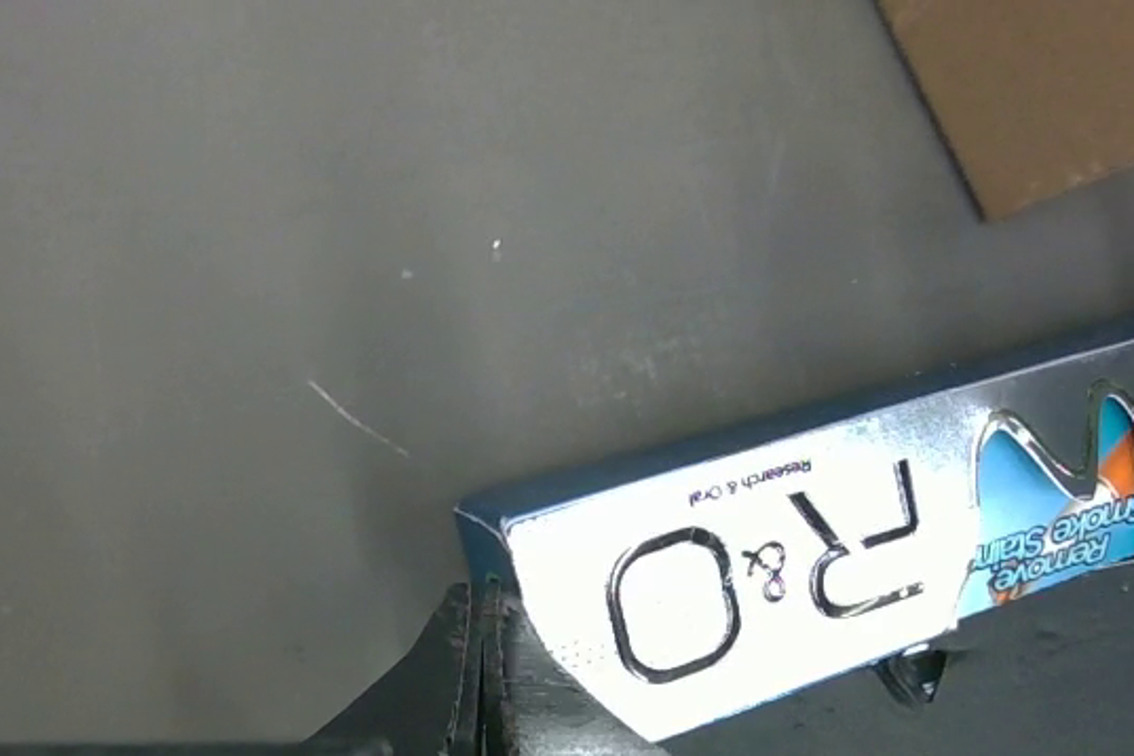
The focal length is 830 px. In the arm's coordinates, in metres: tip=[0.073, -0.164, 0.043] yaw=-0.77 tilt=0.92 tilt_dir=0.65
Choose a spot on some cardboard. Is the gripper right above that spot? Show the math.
Cardboard: at (1029, 77)
Spot straight below the gripper: (457, 591)
Gap right in the image ≈ 0.118 m
Gap up in the image ≈ 0.109 m
Image right, in the arm's axes = (cos(yaw), sin(yaw)) = (cos(-0.77), sin(-0.77)) = (0.718, -0.696)
Image up, in the arm's axes = (-sin(yaw), cos(yaw)) = (0.696, 0.718)
Move = gap right · image right + gap up · image up = 0.118 · (0.718, -0.696) + 0.109 · (0.696, 0.718) = (0.161, -0.004) m
Target = tip + move = (0.073, -0.164) + (0.161, -0.004) = (0.234, -0.168) m
Distance to move = √(0.161² + (-0.004)²) = 0.161 m
Lined up (within 0.02 m)? 0.161 ≥ 0.02, so no
